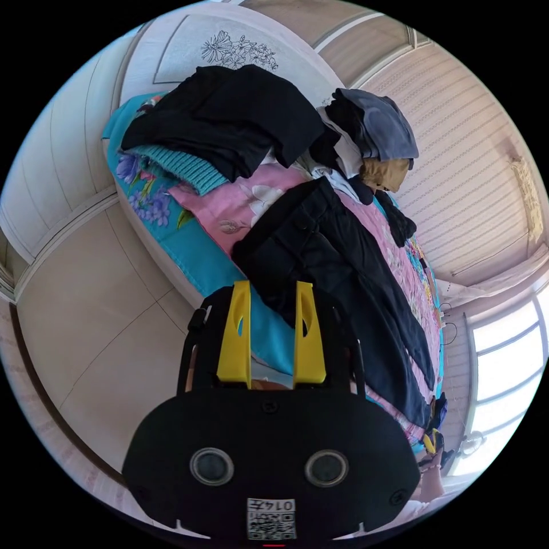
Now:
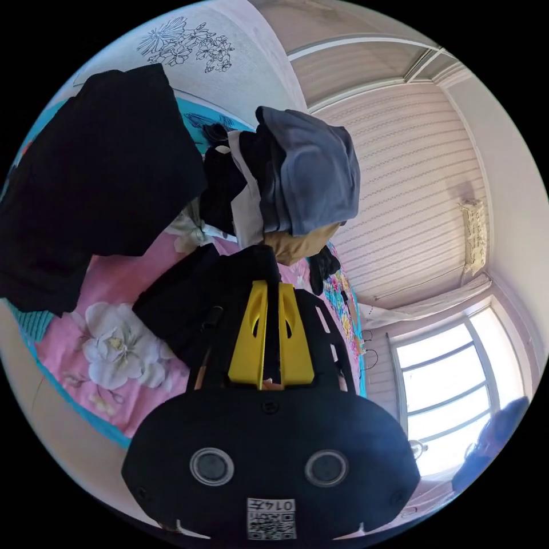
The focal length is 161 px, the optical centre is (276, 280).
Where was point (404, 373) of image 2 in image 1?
[479, 358]
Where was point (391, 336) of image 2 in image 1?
[468, 316]
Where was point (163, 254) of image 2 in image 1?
[295, 175]
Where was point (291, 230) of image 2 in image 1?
[379, 156]
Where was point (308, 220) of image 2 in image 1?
[388, 149]
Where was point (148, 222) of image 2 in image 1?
[299, 141]
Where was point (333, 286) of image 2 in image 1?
[412, 251]
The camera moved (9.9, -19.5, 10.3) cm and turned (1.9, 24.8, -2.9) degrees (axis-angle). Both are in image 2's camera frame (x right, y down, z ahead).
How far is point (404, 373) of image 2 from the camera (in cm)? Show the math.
Match in image 1: (479, 358)
Lens distortion: too large to triangulate
Depth ~ 153.9 cm
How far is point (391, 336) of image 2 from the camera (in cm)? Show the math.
Match in image 1: (468, 316)
Lens distortion: too large to triangulate
Depth ~ 191.1 cm
